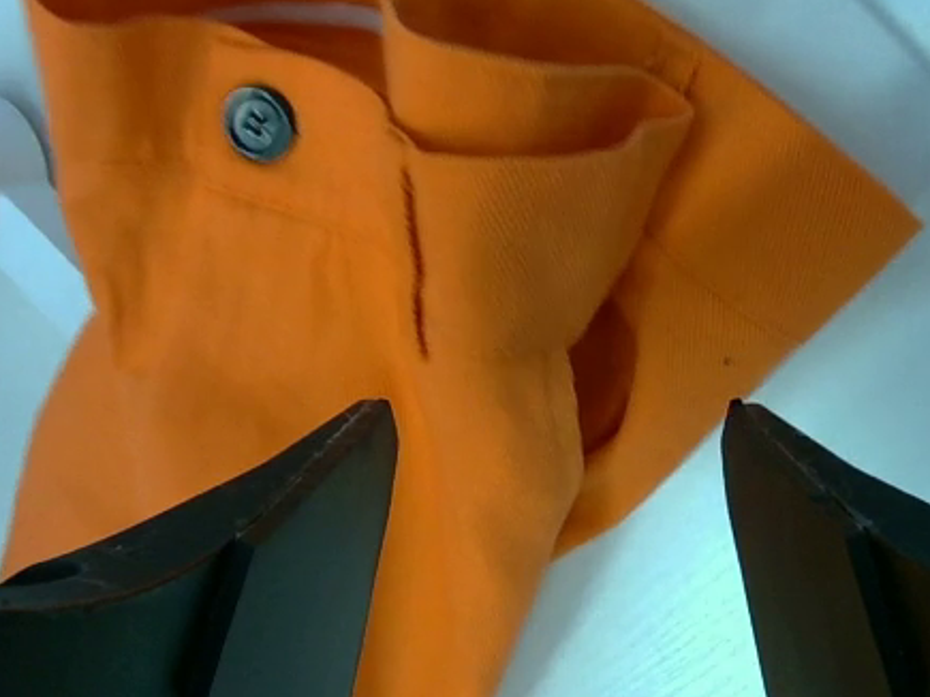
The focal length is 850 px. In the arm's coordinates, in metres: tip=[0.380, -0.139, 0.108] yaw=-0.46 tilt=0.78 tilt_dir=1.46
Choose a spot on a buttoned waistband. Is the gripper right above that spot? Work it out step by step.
Buttoned waistband: at (332, 157)
Spot straight below the gripper: (658, 340)
Gap right in the picture ~ -0.080 m
Gap up in the picture ~ 0.049 m
Picture right, in the arm's axes = (cos(yaw), sin(yaw)) = (cos(-0.46), sin(-0.46)) = (0.896, -0.444)
Picture up, in the arm's axes = (-sin(yaw), cos(yaw)) = (0.444, 0.896)
Move = gap right * picture right + gap up * picture up = -0.080 * (0.896, -0.444) + 0.049 * (0.444, 0.896) = (-0.050, 0.079) m
Target = tip + move = (0.380, -0.139) + (-0.050, 0.079) = (0.330, -0.060) m
Length of the move = sqrt((-0.050)**2 + 0.079**2) = 0.093 m
Lined up (within 0.02 m)? 0.093 >= 0.02, so no
